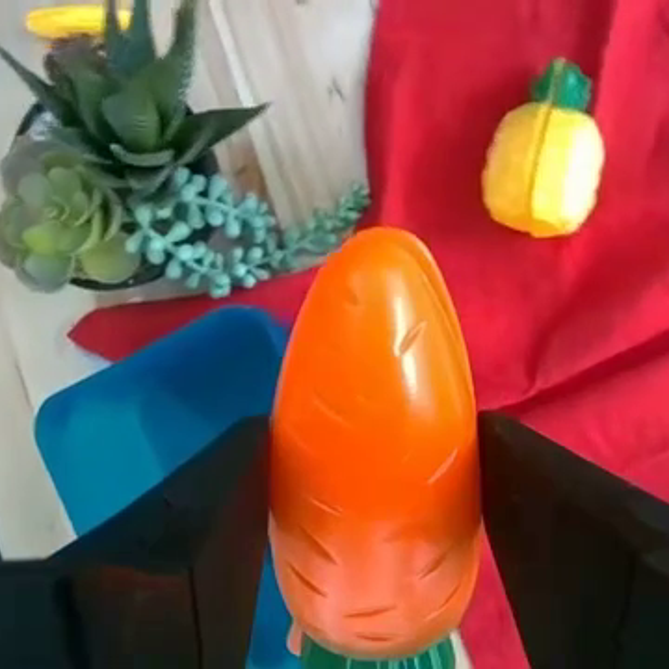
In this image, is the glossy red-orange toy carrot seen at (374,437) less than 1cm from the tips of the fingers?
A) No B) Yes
A) No
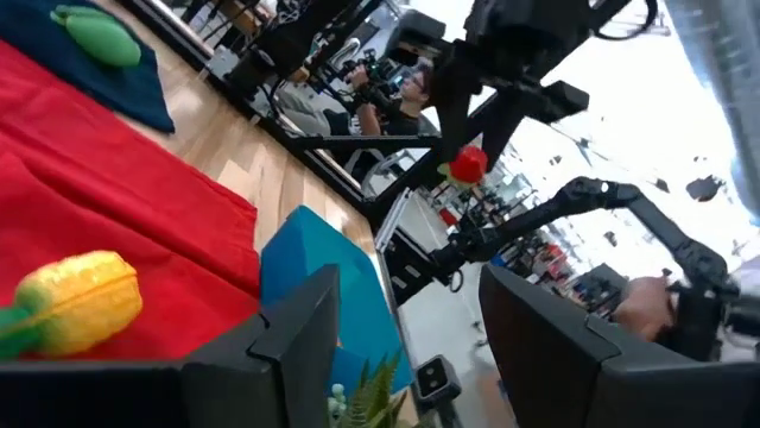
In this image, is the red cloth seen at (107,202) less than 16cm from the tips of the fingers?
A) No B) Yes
A) No
